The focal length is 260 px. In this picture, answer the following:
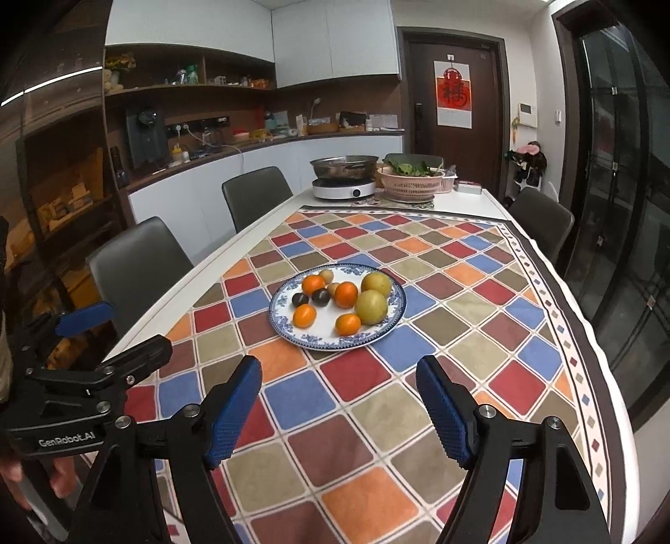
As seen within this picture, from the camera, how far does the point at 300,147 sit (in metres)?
1.919

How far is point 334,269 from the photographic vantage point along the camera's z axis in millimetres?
494

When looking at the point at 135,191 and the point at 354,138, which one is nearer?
the point at 135,191

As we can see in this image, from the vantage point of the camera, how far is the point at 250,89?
1.507 meters

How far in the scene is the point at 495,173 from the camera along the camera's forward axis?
6.373 ft

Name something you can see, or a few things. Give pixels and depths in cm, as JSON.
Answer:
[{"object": "blue-patterned white plate", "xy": [386, 327], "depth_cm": 35.1}]

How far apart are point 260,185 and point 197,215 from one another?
37.3cm

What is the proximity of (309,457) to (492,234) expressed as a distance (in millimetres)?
692

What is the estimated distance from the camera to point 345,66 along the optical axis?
1.433m

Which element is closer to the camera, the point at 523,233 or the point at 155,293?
the point at 523,233

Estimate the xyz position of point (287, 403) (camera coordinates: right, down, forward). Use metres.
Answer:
(-0.060, 0.135, 0.278)

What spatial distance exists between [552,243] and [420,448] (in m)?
0.687

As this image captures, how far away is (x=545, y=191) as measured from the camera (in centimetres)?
147.4

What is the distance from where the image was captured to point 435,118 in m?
1.865

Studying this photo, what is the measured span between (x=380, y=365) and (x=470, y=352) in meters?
0.128

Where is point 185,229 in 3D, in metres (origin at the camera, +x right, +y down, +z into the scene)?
(-0.729, -0.282, 1.052)

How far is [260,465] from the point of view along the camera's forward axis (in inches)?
8.36

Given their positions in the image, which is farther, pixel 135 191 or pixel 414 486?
pixel 135 191
